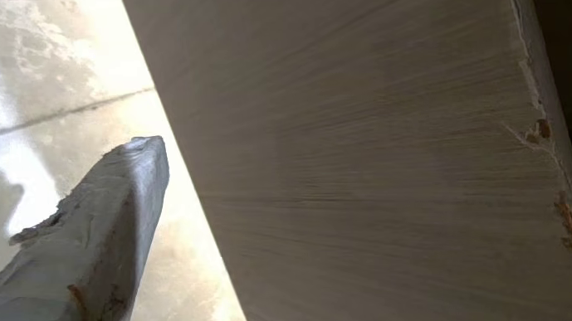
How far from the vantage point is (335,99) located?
164mm

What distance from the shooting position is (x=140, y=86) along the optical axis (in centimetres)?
54.2

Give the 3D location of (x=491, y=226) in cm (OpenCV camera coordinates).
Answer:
(4.9, 1.6, 12.4)

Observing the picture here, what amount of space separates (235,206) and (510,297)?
174mm

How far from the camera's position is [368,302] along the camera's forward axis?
192 millimetres

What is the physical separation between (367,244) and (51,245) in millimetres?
109

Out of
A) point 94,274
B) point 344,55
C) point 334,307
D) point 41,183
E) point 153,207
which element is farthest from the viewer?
point 41,183

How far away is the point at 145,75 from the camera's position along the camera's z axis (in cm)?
54.3

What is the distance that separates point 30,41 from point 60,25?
1.17 inches

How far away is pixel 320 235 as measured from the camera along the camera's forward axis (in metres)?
0.206

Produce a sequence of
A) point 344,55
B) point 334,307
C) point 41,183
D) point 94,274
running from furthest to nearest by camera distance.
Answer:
1. point 41,183
2. point 334,307
3. point 344,55
4. point 94,274

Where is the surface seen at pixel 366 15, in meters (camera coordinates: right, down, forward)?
(0.021, -0.037, 0.139)

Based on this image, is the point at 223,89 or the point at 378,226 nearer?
the point at 378,226

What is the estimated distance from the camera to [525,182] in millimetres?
110

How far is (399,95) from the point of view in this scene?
0.451 feet

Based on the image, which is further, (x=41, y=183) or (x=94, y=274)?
(x=41, y=183)

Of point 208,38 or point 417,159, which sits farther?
point 208,38

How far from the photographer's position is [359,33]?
14.4 cm

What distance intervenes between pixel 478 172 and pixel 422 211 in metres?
0.028

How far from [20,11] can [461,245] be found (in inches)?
19.01

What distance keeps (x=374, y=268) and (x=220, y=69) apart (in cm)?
10.9

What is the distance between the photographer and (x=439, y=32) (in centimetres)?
11.9

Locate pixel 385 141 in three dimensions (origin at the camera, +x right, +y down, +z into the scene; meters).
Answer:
(0.028, -0.005, 0.150)
